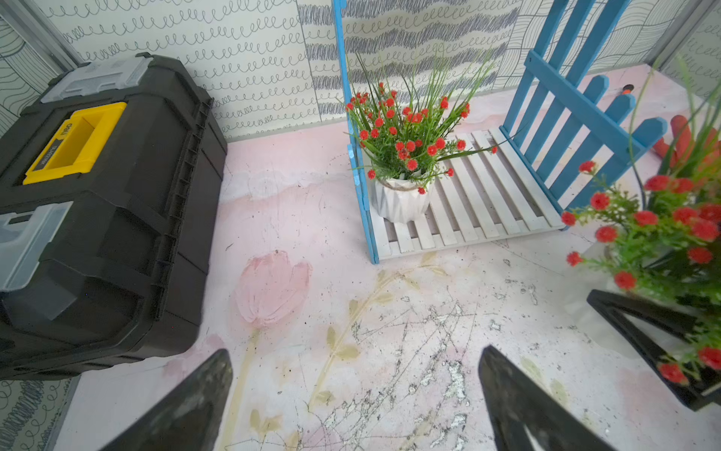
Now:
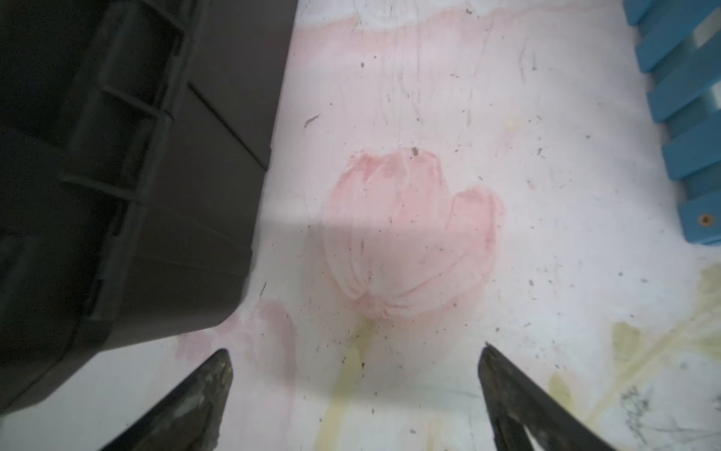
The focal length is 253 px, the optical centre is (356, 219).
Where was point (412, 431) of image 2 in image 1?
[276, 367]
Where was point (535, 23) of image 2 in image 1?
[325, 188]
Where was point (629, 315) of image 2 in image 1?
[354, 296]
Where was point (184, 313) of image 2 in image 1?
[173, 336]
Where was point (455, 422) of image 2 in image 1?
[293, 357]
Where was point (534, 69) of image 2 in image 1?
[324, 207]
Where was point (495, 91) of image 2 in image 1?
[309, 219]
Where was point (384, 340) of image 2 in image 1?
[264, 335]
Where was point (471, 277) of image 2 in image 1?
[299, 298]
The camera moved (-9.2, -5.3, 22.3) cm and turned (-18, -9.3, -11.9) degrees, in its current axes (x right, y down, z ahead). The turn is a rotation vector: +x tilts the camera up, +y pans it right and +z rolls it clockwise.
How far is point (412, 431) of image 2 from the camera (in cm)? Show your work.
In image 1: (276, 367)
Lens distortion: small, but non-square pixels can throw off triangulation
Estimated depth ≈ 12.5 cm
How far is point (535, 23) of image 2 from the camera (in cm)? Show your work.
In image 1: (325, 188)
Lens distortion: small, but non-square pixels can throw off triangulation
Estimated depth ≈ 18.8 cm
